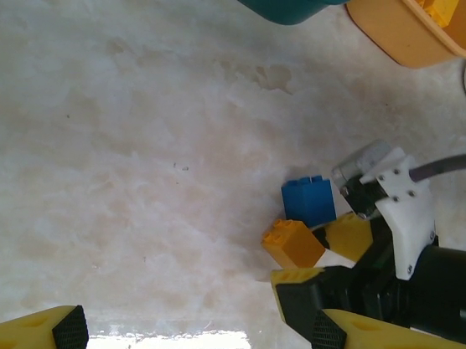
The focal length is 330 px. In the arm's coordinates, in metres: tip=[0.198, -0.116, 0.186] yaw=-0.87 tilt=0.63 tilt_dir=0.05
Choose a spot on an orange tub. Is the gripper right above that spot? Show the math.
Orange tub: at (399, 25)
Where the gripper would land: (107, 254)
Gap right in the image ≈ 0.265 m
Gap up in the image ≈ 0.216 m
Image right, in the arm's axes = (cos(yaw), sin(yaw)) = (cos(-0.87), sin(-0.87)) = (0.645, -0.764)
Image up, in the arm's axes = (-sin(yaw), cos(yaw)) = (0.764, 0.645)
Move = gap right × image right + gap up × image up = 0.265 × (0.645, -0.764) + 0.216 × (0.764, 0.645) = (0.336, -0.063) m
Target = tip + move = (0.198, -0.116) + (0.336, -0.063) = (0.534, -0.179) m
Distance to move = √(0.336² + (-0.063)²) = 0.342 m
Lined up (within 0.02 m)? 0.342 ≥ 0.02, so no
